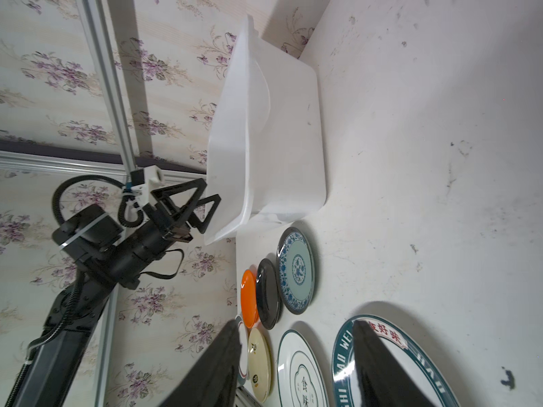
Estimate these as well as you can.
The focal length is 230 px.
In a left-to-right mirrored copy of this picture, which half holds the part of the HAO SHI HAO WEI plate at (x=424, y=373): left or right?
left

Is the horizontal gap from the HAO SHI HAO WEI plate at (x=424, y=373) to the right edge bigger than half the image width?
no

